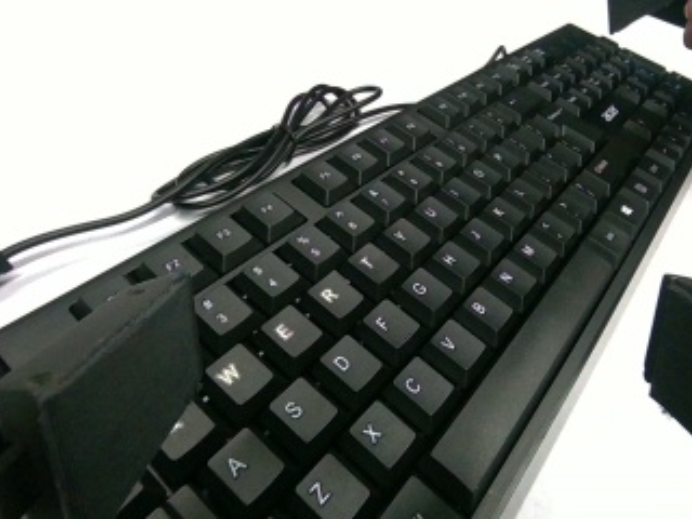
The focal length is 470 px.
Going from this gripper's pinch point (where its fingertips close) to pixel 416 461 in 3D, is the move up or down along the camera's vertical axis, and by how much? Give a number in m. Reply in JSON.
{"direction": "down", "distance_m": 0.046}

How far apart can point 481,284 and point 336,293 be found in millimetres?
53

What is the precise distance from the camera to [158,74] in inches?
10.11

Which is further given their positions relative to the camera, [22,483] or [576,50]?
[576,50]

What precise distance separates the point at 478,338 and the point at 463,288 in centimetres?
1.9

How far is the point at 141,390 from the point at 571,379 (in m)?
0.127

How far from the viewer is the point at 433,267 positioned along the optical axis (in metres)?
0.164

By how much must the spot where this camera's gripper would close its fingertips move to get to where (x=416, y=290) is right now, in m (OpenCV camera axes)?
(0.005, 0.003, 0.040)

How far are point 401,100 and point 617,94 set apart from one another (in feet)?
0.462

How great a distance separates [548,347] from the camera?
14.7cm

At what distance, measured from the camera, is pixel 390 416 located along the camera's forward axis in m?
0.125

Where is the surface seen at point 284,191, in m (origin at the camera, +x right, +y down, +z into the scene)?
(-0.023, -0.026, 0.180)

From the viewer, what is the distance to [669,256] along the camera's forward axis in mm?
208

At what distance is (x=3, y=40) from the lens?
25.8 cm

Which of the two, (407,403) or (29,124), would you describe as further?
(29,124)

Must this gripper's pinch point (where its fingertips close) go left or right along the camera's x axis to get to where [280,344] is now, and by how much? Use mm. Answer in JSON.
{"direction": "left", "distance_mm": 36}

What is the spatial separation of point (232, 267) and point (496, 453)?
3.77 inches

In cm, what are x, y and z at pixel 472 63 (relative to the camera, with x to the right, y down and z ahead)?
(8.5, -13.1, 30.7)

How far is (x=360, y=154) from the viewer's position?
0.195 meters

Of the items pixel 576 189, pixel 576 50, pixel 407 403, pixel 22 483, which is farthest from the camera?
pixel 576 50

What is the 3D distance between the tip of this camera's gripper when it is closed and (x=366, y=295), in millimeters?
44

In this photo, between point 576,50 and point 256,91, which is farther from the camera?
point 576,50

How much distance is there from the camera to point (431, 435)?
0.416 ft

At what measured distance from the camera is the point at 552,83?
268 millimetres

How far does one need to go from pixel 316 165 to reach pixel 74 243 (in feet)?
0.302

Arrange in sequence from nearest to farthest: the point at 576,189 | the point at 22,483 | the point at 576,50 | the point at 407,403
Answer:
the point at 22,483 < the point at 407,403 < the point at 576,189 < the point at 576,50

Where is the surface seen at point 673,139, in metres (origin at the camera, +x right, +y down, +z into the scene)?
(0.186, -0.068, 0.252)
